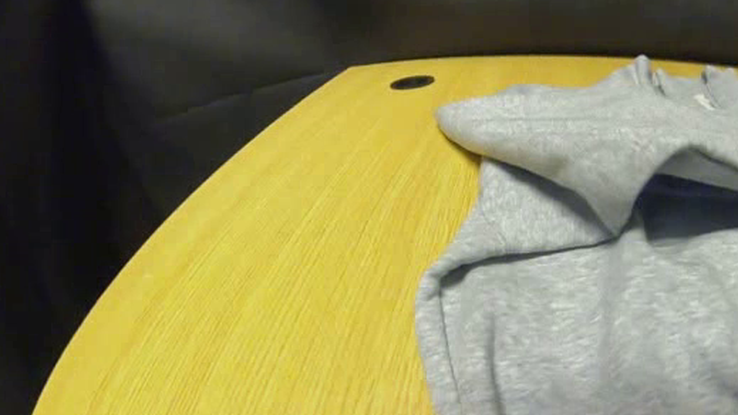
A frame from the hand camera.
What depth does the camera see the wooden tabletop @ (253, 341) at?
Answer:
Close to 21.7cm.
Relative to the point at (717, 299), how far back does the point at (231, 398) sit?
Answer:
4.4cm.
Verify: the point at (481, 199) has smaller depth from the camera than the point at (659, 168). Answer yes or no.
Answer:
No
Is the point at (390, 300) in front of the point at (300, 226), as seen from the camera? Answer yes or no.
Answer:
Yes
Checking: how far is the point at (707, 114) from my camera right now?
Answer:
That's 25.7cm.
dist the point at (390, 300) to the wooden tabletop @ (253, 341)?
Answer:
About 7.4cm.
